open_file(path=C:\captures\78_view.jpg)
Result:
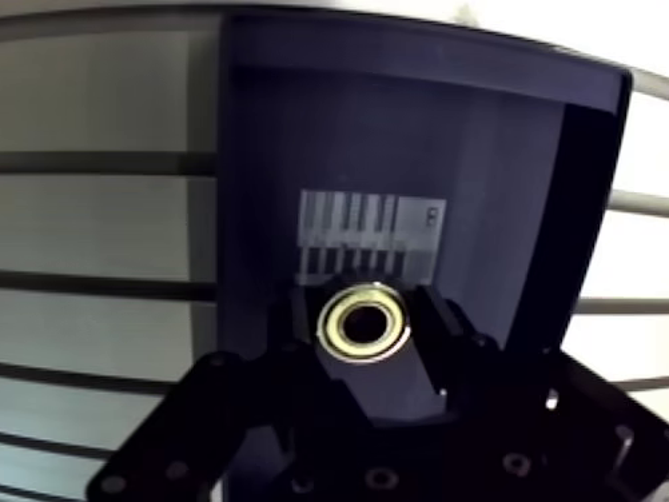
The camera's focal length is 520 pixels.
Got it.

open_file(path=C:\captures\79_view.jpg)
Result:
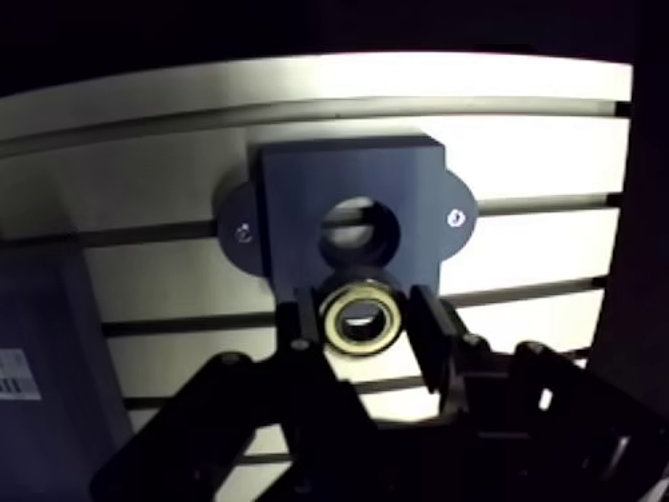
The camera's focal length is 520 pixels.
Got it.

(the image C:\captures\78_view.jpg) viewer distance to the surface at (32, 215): 16.7 cm
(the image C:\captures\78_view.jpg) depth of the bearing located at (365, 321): 18.4 cm
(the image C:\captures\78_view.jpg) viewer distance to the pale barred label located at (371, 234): 17.7 cm
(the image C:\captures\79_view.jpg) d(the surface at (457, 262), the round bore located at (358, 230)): 5.6 cm
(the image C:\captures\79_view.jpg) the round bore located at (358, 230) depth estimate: 23.5 cm
